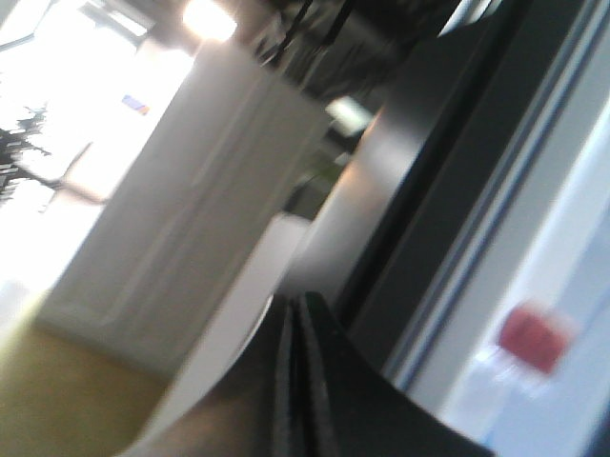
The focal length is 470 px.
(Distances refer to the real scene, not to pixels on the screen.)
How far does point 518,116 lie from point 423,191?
0.064 meters

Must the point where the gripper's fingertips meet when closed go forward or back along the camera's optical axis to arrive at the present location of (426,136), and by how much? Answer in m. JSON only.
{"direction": "forward", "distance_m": 0.164}

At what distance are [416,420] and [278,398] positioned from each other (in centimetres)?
2.0

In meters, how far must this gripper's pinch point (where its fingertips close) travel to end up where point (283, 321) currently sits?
0.022

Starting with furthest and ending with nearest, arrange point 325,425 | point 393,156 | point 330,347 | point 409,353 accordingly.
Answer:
1. point 393,156
2. point 409,353
3. point 330,347
4. point 325,425

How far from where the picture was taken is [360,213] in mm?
301

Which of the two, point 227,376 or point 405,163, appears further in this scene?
point 405,163

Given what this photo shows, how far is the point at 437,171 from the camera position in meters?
0.275

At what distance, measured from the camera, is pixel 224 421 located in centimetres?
6.5

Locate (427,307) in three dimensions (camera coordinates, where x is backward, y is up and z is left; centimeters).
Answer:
(-24.9, -5.4, -7.1)

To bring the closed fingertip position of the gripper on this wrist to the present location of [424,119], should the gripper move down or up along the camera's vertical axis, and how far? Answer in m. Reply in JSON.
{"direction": "up", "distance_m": 0.084}

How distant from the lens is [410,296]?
0.251 metres

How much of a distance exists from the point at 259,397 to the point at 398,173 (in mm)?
233

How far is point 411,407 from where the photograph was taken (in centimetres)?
6.8

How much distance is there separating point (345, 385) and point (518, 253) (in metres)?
0.199

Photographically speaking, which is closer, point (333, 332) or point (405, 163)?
point (333, 332)

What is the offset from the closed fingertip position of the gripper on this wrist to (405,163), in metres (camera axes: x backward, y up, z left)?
(-0.169, 0.056, -0.069)

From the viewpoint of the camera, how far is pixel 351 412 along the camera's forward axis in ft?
0.219

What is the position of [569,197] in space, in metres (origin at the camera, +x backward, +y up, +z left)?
(-0.254, 0.004, -0.148)

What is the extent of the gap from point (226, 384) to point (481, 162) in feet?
0.725

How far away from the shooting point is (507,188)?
0.255 meters

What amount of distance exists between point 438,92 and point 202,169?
1.684m

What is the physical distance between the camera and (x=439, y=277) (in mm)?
249

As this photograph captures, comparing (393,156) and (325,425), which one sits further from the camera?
(393,156)

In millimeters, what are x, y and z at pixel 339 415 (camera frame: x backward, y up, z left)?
(-66, -29, -6)

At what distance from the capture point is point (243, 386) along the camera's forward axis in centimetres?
7.6

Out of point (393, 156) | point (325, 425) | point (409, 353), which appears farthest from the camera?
point (393, 156)
